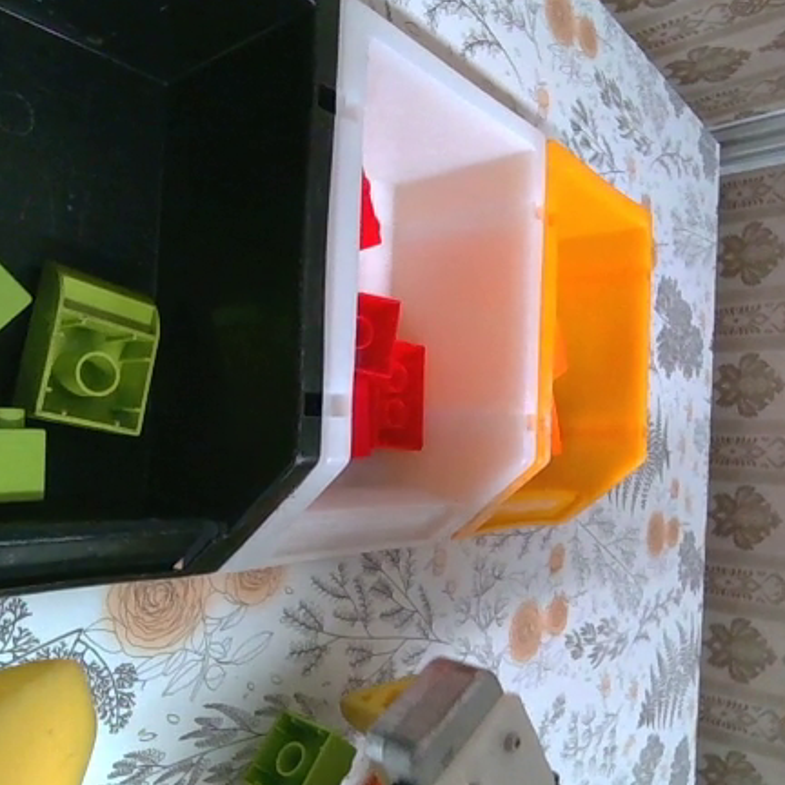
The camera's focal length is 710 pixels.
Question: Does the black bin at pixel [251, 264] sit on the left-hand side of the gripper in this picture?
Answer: Yes

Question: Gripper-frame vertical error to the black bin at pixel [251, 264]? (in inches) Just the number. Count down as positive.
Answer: -0.9

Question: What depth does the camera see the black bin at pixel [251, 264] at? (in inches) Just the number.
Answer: 8.4

